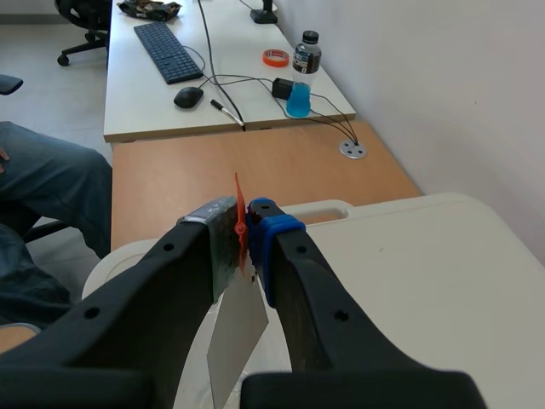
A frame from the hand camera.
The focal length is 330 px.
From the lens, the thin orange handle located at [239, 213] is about 5 inches away.
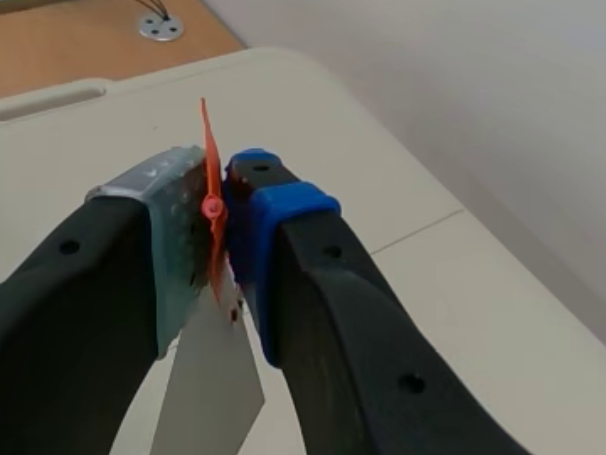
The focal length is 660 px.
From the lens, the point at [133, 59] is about 38 inches away.
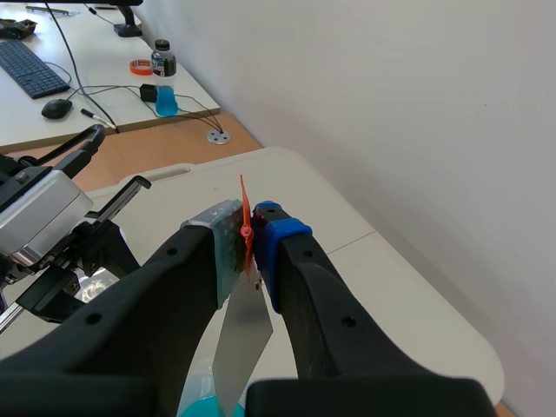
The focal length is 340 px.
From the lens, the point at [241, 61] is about 40 inches away.
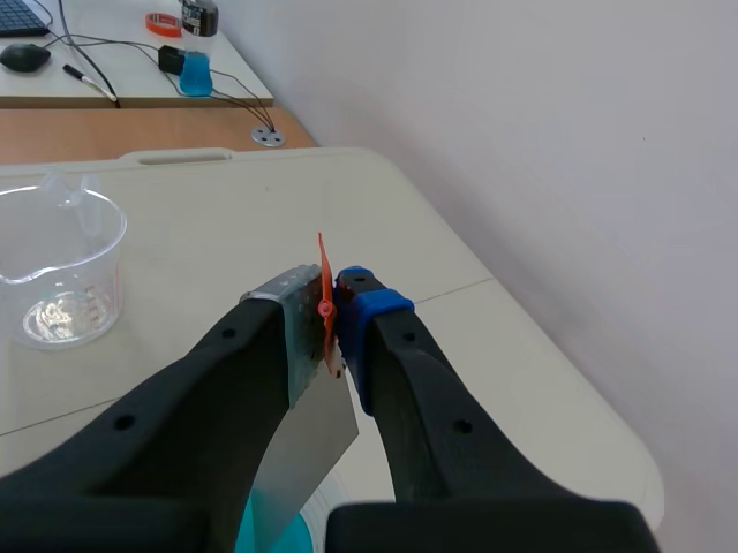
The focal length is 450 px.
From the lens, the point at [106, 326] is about 13 inches away.
